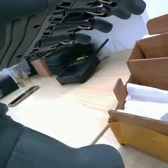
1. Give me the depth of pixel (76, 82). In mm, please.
592 mm.
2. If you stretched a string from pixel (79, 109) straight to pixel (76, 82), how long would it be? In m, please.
0.20 m.
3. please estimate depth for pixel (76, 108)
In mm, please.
416 mm.
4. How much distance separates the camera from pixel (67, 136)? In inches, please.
13 in.
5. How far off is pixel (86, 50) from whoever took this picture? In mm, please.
770 mm.
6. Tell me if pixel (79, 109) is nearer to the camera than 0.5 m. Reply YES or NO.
YES.
